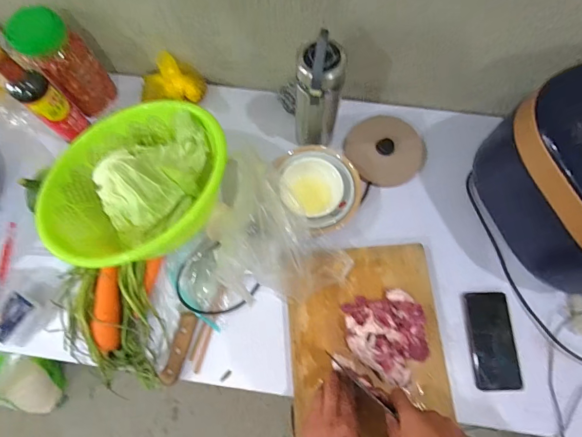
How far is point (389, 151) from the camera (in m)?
0.701
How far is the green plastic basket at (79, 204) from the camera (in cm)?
58.9
